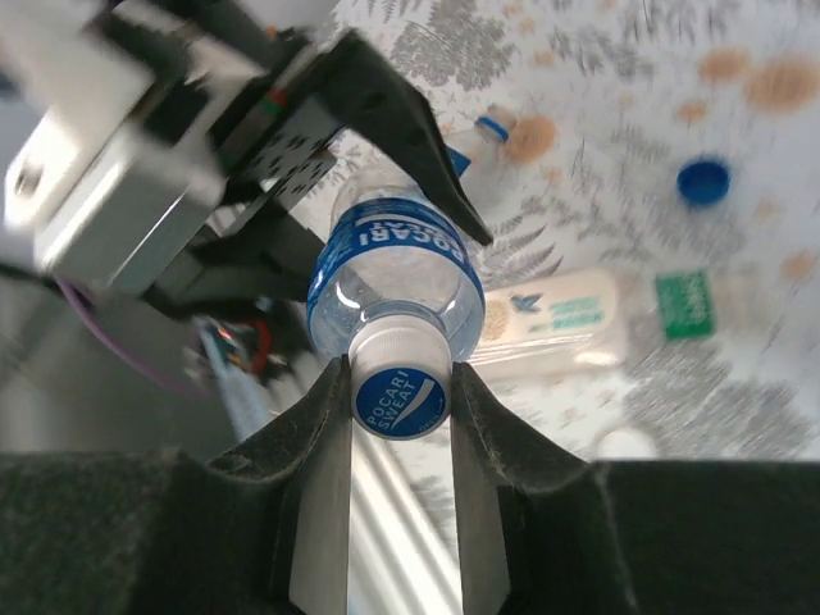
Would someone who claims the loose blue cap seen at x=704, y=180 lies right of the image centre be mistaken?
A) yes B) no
B
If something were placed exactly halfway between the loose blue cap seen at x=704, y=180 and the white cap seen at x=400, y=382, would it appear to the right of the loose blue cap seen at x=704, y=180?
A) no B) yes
A
